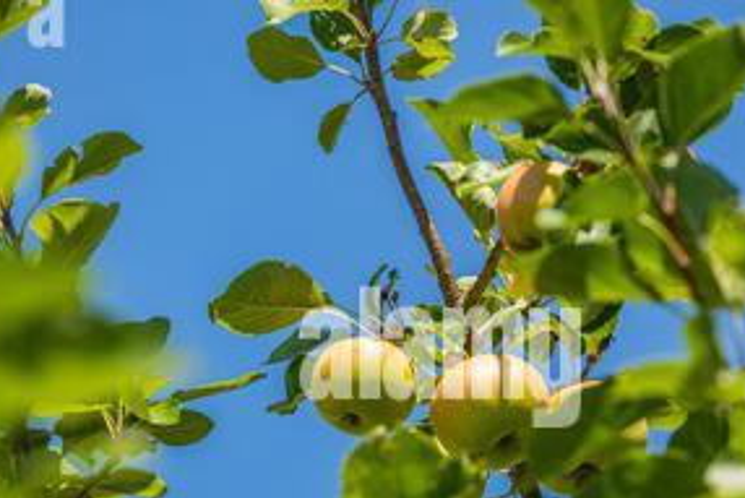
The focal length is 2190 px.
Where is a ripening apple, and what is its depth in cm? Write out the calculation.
Location: (488, 408)
Edge pixels: (449, 452), (530, 366)
Size in the image = sqrt((530 - 449)^2 + (452 - 366)^2) = 118 px
True size ≈ 8.1 cm
Depth = focal length * true size / size in the image = 2190 * 8.1 / 118 = 150.3 cm
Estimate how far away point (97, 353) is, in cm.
75.2
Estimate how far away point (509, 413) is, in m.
1.494
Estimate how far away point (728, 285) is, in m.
1.023
